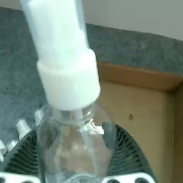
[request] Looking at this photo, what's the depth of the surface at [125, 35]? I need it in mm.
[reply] roughly 350 millimetres
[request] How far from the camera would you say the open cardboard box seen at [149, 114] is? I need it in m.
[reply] roughly 0.266 metres
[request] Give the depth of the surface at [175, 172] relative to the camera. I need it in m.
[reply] roughly 0.219 metres
